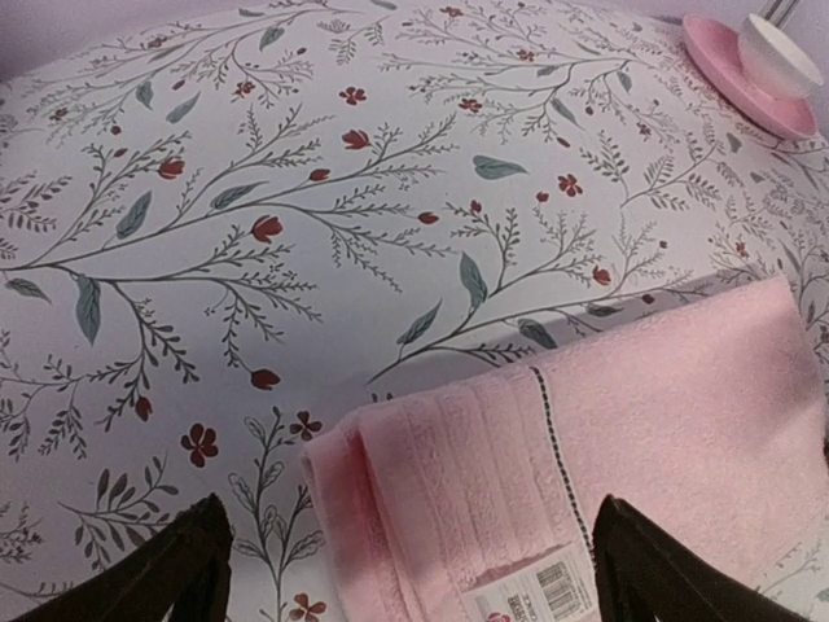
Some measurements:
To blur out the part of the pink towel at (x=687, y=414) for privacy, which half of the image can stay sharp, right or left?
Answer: Left
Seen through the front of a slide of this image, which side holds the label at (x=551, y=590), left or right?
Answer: Right
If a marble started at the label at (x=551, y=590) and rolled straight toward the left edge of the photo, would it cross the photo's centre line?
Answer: Yes
